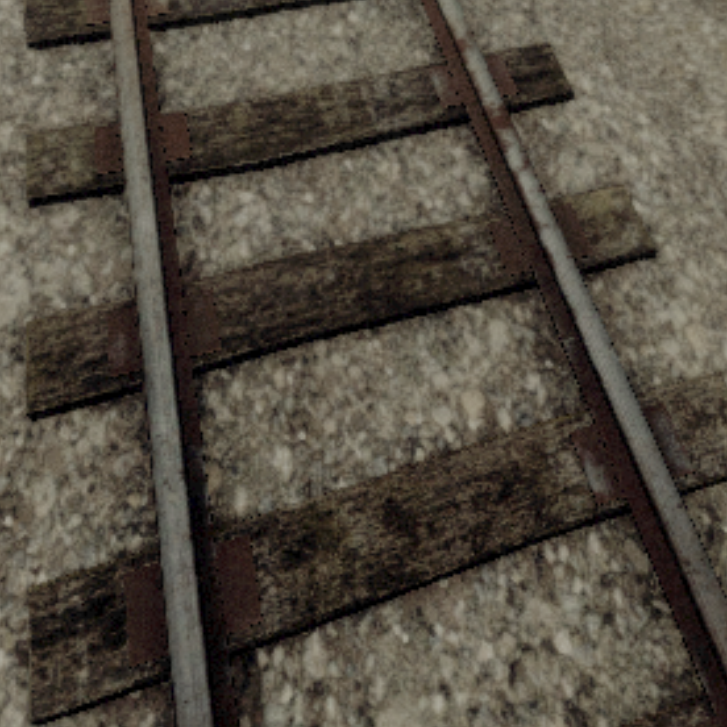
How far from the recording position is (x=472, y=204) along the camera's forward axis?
3729 millimetres

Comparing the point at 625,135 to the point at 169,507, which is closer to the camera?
the point at 169,507

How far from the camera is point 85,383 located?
344 cm

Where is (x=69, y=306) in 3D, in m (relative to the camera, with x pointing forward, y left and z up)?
(3.66, 1.12, 0.26)

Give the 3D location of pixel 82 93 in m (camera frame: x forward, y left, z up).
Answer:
(4.18, 1.31, 1.31)

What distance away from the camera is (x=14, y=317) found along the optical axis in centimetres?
365

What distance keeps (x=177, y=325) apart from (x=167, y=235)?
17.1 inches

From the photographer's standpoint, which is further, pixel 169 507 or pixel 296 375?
pixel 296 375

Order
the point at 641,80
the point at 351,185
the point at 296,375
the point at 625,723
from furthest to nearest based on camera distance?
1. the point at 641,80
2. the point at 351,185
3. the point at 296,375
4. the point at 625,723

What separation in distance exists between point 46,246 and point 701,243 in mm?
2800

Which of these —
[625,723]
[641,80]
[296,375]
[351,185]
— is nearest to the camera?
[625,723]

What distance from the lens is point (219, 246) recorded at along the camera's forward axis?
12.2ft

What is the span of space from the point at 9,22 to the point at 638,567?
12.9 feet

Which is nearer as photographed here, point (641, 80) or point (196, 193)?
point (196, 193)

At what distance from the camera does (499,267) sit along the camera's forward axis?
3.51m

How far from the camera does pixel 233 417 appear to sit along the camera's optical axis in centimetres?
338

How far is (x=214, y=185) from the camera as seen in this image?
388 cm

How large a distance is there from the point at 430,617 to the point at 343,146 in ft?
6.72

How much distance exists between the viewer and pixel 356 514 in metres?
3.12

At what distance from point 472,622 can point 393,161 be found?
1993mm

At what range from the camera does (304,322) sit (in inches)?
137

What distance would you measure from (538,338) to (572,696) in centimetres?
127

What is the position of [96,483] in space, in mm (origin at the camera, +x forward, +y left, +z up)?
(3327, 884, -370)
